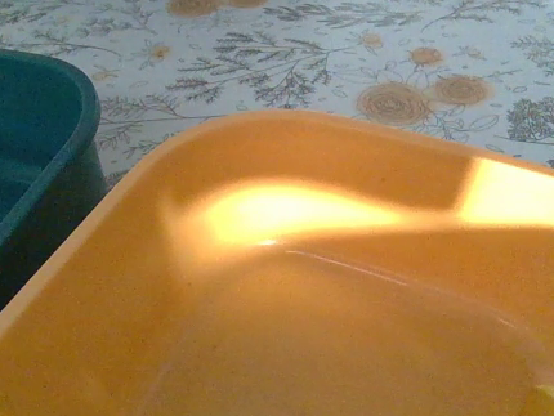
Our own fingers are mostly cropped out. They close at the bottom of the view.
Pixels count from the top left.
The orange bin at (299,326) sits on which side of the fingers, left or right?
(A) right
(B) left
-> A
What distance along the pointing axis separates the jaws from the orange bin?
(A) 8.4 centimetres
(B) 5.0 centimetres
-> A
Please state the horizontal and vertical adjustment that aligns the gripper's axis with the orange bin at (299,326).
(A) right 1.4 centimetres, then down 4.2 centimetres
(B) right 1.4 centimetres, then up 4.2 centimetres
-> A
